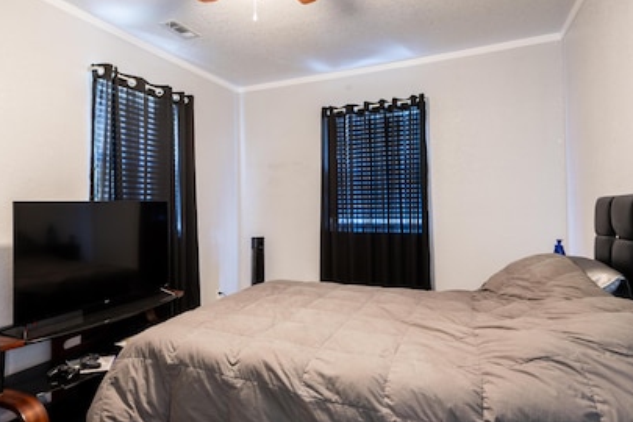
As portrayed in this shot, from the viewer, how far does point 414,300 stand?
226 cm

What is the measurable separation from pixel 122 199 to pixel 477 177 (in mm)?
3091

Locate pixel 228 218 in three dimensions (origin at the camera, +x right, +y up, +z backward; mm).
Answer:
(-1040, -76, -4380)

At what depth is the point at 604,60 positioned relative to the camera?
235 centimetres

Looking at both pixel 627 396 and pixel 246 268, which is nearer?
pixel 627 396

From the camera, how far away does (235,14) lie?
2.76 m

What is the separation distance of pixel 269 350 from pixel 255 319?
37 cm

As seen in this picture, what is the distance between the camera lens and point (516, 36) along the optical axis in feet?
11.1

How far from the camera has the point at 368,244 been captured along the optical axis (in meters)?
3.87

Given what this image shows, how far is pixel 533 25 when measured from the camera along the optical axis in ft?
10.4

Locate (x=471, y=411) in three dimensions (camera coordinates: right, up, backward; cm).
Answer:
(45, -59, -117)

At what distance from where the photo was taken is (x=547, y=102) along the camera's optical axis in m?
3.40

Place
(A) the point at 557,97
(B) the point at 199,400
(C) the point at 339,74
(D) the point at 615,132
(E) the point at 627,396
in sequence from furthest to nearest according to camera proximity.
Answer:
(C) the point at 339,74
(A) the point at 557,97
(D) the point at 615,132
(B) the point at 199,400
(E) the point at 627,396

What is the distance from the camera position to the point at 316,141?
4211 mm

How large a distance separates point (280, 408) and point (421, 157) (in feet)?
9.45

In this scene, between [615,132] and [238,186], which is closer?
[615,132]

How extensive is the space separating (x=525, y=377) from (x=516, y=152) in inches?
109

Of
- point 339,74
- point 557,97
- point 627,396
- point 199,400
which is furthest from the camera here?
point 339,74

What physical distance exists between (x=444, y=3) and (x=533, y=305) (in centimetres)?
212

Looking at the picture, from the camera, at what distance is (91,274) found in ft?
7.81

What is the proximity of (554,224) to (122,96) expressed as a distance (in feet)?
12.3

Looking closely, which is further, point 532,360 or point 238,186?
point 238,186

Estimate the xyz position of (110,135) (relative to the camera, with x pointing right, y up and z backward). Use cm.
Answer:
(-159, 59, -281)
